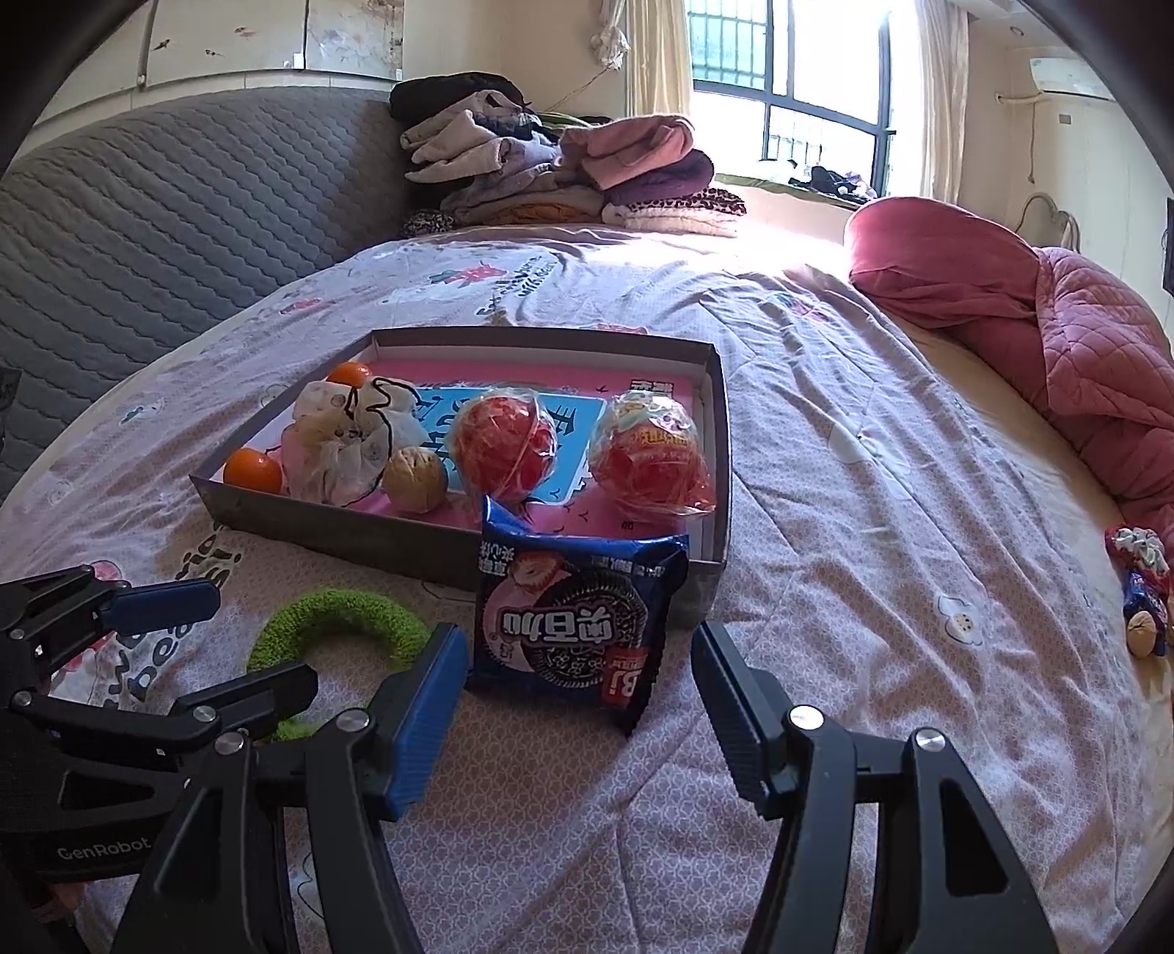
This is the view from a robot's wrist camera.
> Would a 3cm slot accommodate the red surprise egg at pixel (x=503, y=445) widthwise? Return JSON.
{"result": false}
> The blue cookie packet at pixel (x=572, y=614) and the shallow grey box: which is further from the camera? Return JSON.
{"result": "shallow grey box"}
